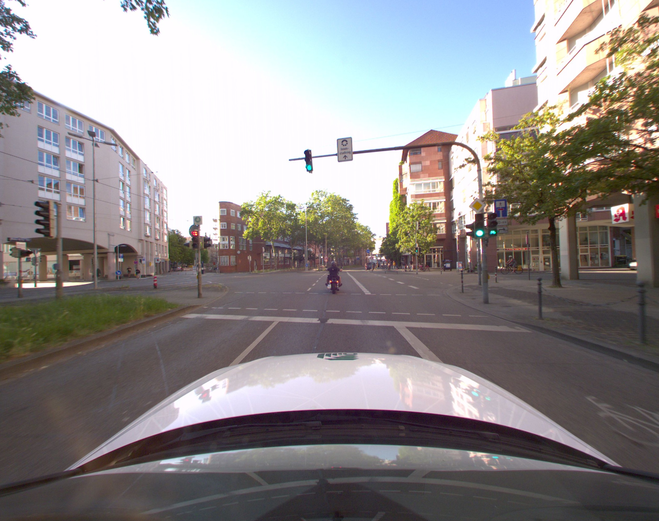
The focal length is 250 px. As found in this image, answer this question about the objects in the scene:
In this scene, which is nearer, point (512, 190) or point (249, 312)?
point (249, 312)

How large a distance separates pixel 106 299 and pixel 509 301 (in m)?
12.7

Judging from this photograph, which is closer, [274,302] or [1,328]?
[1,328]

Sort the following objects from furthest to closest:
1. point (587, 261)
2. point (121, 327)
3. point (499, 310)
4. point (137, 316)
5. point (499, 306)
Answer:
point (587, 261), point (499, 306), point (499, 310), point (137, 316), point (121, 327)

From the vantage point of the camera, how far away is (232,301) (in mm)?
10014

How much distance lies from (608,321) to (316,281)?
15863mm

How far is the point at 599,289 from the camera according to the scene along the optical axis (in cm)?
1037

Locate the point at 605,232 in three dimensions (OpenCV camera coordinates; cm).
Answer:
(3292, -314, 2990)

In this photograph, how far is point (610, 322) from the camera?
536 centimetres

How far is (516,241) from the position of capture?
31.9 m

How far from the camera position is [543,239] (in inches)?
1213

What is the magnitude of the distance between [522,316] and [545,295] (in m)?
4.25

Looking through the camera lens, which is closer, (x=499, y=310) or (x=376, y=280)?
(x=499, y=310)

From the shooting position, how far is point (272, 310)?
793cm

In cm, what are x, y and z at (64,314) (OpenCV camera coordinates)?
(-535, 108, 489)

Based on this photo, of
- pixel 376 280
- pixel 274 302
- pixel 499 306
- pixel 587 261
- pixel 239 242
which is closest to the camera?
pixel 499 306

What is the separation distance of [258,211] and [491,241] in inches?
1633

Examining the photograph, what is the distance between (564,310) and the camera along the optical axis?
6906 mm

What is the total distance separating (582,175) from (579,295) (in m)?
4.84

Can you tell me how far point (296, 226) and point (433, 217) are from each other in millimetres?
31939

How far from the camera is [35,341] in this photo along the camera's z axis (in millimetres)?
4190

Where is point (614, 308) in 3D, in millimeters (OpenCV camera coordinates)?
(7838, 1361, 6887)

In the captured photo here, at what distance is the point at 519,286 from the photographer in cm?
1286
